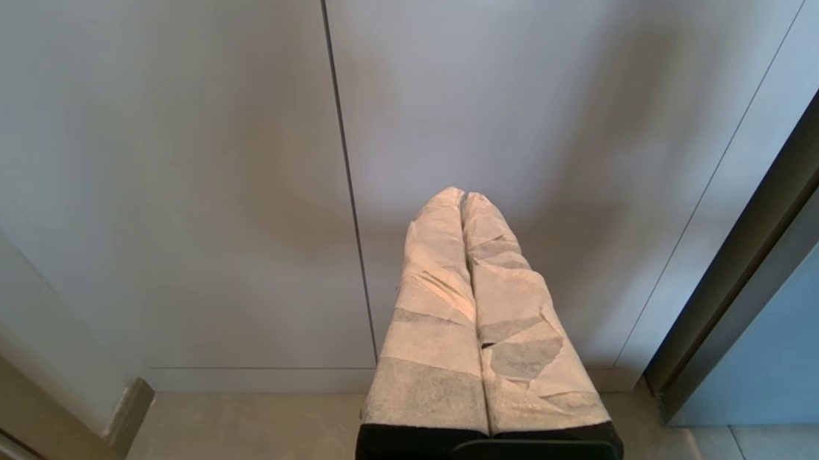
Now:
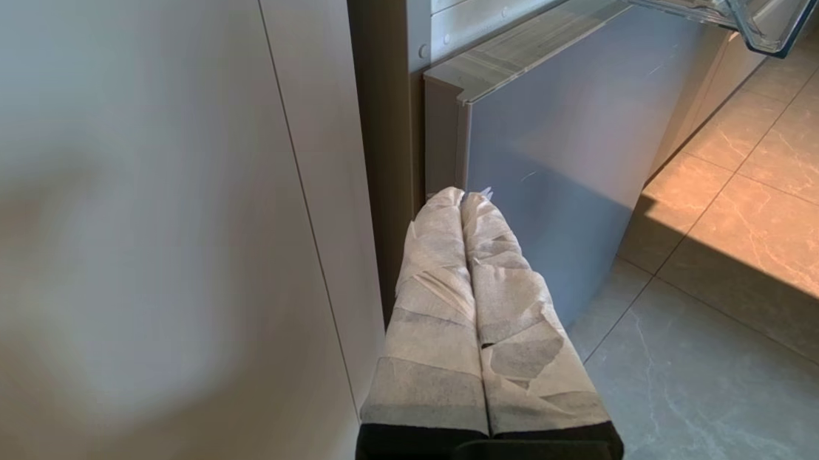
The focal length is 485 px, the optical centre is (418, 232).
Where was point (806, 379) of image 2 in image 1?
out of view
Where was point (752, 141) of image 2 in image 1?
out of view
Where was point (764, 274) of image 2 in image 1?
out of view
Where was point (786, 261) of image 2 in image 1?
out of view
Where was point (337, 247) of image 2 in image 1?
[581, 154]
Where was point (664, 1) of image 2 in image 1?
out of view
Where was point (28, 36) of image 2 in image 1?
out of view
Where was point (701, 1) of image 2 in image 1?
out of view
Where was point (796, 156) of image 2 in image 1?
out of view
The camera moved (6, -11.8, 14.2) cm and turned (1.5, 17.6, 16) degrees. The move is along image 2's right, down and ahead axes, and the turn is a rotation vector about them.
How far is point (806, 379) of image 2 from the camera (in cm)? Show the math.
Same point in image 1: out of view, so can't triangulate
Estimated depth ≈ 107.7 cm
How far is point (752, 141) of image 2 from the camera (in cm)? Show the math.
Same point in image 1: out of view, so can't triangulate
Estimated depth ≈ 174.0 cm
